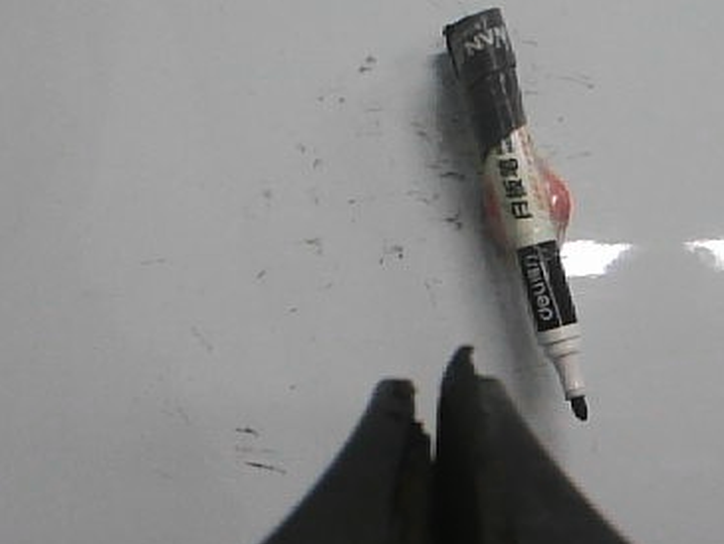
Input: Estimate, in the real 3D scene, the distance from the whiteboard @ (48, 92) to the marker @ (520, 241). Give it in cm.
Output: Roughly 18.0 cm
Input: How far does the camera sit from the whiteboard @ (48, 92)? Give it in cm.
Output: Roughly 36.2 cm
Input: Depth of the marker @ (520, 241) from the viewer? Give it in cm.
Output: Roughly 31.6 cm
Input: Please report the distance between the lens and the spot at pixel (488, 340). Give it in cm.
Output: Roughly 34.3 cm
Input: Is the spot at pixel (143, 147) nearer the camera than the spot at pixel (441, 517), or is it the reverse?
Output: The spot at pixel (441, 517)
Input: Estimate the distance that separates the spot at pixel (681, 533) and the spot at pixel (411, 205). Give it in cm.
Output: Roughly 14.7 cm
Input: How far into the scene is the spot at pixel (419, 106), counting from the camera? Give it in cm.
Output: Roughly 34.6 cm
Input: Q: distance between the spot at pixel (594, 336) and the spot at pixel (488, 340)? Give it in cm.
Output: Roughly 3.7 cm
